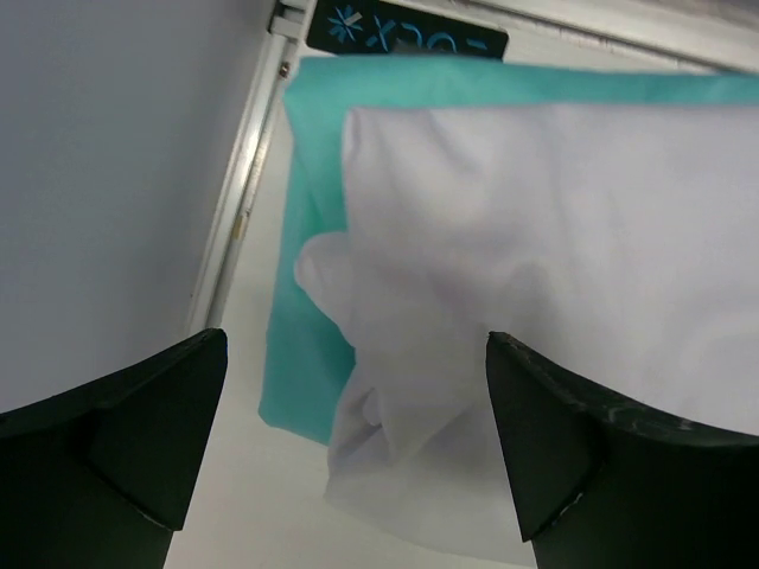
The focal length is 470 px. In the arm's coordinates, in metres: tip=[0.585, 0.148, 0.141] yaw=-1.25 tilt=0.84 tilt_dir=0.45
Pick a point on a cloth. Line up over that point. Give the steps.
Cloth: at (588, 231)
Going straight down, the gripper lands at: (371, 326)
Error right in the image ~ 0.085 m
Error up in the image ~ 0.038 m
Image right, in the arm's axes = (cos(yaw), sin(yaw)) = (cos(-1.25), sin(-1.25)) = (0.315, -0.949)
Image up, in the arm's axes = (-sin(yaw), cos(yaw)) = (0.949, 0.315)
Move = error right * image right + error up * image up = 0.085 * (0.315, -0.949) + 0.038 * (0.949, 0.315) = (0.063, -0.069) m
Target = tip + move = (0.585, 0.148) + (0.063, -0.069) = (0.648, 0.079) m
Length of the move = sqrt(0.063**2 + (-0.069)**2) = 0.093 m
Already lined up (within 0.02 m)? 0.093 >= 0.02, so no
